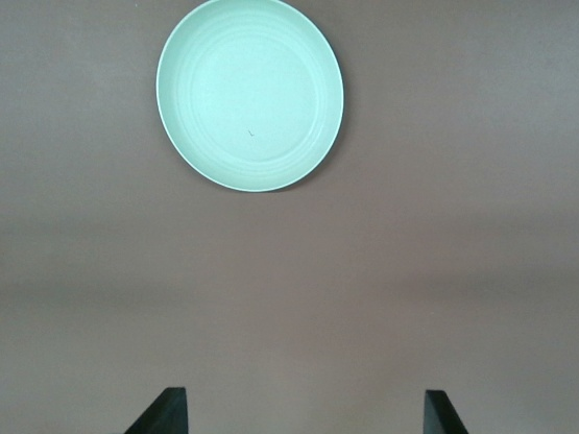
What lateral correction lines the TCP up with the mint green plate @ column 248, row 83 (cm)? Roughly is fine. left by 10 cm
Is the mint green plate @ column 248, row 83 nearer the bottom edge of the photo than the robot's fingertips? no
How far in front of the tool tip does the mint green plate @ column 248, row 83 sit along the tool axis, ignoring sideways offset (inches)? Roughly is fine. 15 in
